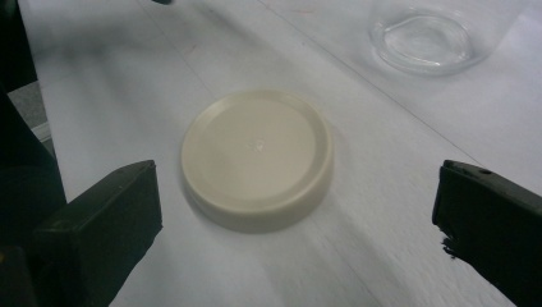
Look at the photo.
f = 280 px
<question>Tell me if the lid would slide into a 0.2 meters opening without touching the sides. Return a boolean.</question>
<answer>true</answer>
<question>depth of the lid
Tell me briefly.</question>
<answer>0.143 meters from the camera.</answer>
